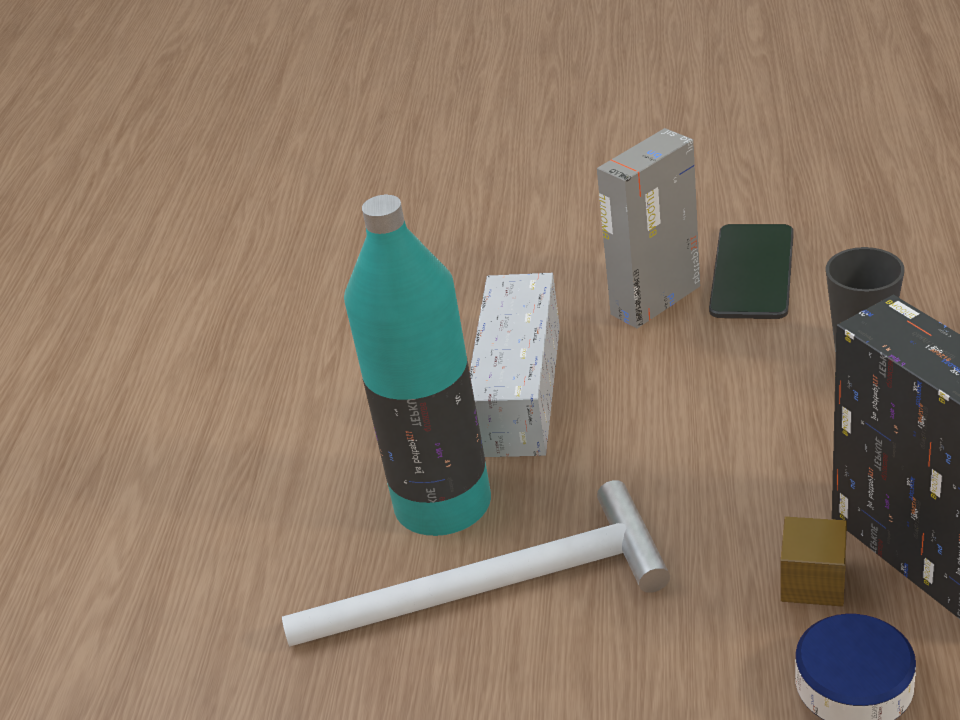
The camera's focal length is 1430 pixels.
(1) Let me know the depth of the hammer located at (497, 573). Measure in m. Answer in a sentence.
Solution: The hammer located at (497, 573) has a depth from the camera of 1.17 meters.
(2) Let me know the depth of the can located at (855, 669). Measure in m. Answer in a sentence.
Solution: The can located at (855, 669) has a depth from the camera of 1.03 meters.
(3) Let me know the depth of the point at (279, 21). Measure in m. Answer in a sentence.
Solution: The point at (279, 21) has a depth from the camera of 2.14 meters.
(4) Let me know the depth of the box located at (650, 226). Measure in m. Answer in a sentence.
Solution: The box located at (650, 226) has a depth from the camera of 1.38 meters.
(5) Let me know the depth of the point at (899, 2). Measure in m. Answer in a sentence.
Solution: The point at (899, 2) has a depth from the camera of 1.92 meters.
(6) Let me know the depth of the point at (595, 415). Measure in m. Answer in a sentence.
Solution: The point at (595, 415) has a depth from the camera of 1.34 meters.
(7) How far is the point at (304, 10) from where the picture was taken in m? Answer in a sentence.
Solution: The depth of the point at (304, 10) is 2.16 meters.
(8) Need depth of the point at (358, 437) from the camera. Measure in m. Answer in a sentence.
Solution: Along the camera's viewing axis, the point at (358, 437) is 1.36 meters out.
